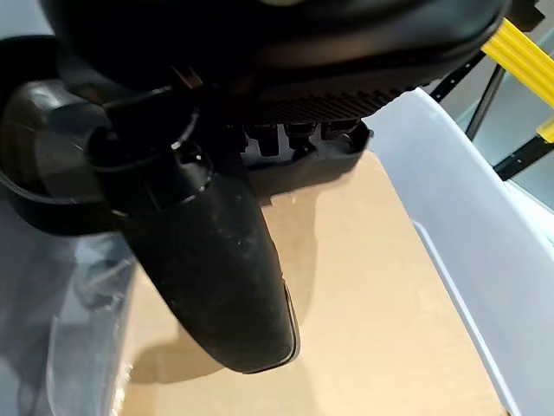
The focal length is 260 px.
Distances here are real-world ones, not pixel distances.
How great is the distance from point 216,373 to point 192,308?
0.060 m

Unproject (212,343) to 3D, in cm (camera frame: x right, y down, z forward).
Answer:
(-1.9, 3.9, 8.0)

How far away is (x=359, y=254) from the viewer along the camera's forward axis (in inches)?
6.76

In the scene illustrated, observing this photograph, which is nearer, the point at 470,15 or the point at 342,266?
the point at 470,15

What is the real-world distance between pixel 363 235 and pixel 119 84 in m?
0.163

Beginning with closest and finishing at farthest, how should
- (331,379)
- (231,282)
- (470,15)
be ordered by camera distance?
(470,15) < (231,282) < (331,379)

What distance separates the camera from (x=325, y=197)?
0.188 metres

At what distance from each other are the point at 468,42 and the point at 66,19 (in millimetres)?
70

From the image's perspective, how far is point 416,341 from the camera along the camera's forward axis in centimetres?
15.1

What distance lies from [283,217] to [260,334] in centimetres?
9.6

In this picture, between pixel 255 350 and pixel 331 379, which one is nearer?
pixel 255 350

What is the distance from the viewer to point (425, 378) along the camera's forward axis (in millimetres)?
141

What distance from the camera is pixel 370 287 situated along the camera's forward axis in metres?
0.161

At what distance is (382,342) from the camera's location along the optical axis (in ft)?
0.475

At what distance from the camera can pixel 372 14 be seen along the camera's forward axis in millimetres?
44

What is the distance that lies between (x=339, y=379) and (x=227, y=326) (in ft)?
0.273

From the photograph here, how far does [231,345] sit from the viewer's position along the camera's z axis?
82 mm

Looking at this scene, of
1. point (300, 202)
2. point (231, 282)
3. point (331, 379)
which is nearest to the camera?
point (231, 282)

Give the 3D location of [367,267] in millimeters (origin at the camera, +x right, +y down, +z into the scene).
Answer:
(59, 33, 168)

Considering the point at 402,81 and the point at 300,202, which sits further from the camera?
the point at 300,202

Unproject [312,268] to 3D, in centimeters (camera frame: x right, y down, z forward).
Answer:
(2.2, 3.2, 15.7)

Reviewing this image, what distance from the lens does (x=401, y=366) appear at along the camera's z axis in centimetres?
14.1

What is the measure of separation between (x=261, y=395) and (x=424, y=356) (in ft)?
0.317
